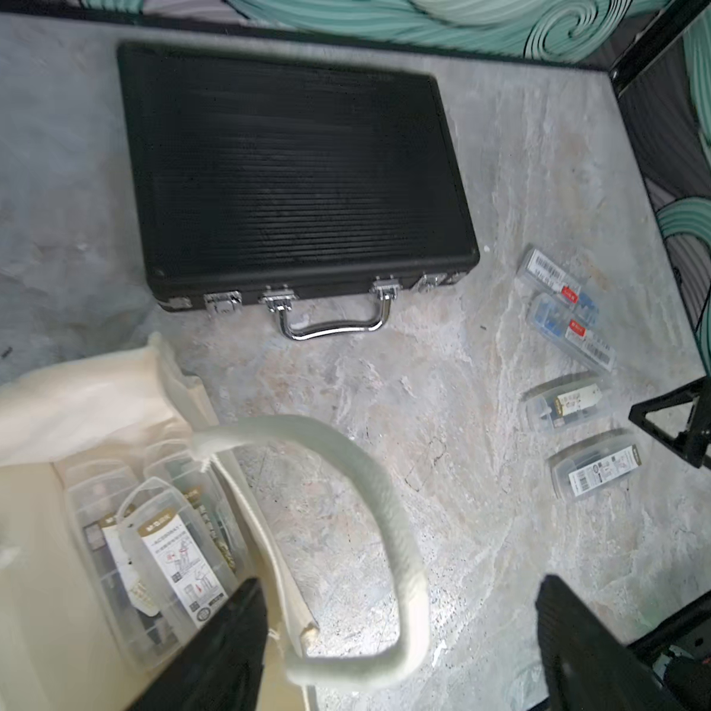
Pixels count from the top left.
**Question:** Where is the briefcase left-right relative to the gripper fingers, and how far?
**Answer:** 9.5 cm to the left.

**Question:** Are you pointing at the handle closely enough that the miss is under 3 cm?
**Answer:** Yes.

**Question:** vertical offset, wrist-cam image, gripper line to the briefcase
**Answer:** 6.9 cm up.

